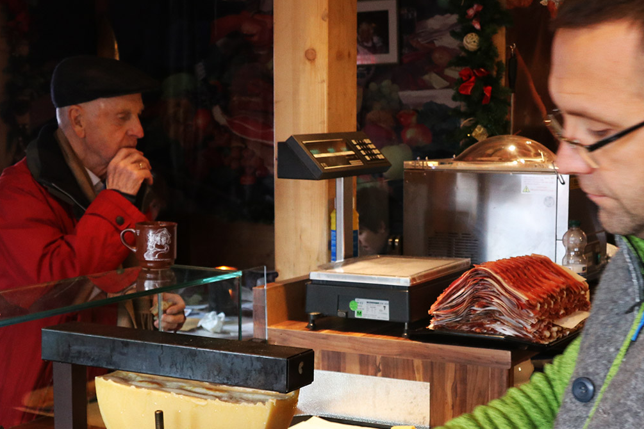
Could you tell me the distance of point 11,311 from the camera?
5.68 feet

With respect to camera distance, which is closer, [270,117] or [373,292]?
[373,292]

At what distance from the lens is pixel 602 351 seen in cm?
123

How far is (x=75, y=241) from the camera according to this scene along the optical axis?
310cm

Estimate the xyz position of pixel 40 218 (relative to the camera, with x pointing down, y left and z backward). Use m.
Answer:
(0.01, 0.90, -3.24)

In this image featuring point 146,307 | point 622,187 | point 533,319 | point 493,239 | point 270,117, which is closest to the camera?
point 622,187

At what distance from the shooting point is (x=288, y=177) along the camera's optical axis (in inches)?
125

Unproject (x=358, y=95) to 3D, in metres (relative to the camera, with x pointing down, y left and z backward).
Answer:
(-0.79, -0.25, -6.65)

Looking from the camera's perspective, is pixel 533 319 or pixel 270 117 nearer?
pixel 533 319

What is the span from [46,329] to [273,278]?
2124mm

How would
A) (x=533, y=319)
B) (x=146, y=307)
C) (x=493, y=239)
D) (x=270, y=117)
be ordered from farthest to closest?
(x=270, y=117)
(x=493, y=239)
(x=533, y=319)
(x=146, y=307)

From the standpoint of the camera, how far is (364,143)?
3.54m

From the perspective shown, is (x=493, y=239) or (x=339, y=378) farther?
(x=493, y=239)

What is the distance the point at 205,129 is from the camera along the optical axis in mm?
6202

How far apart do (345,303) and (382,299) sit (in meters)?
0.13

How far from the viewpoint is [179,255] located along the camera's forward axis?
6411 mm

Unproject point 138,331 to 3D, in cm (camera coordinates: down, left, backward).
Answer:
(20, 31, -172)

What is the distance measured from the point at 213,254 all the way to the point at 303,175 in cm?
319

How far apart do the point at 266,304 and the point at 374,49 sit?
3441 mm

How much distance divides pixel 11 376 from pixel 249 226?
4211mm

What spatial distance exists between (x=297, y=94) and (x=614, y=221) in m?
3.19

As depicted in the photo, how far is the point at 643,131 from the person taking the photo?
1084mm

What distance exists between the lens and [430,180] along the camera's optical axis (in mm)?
4092
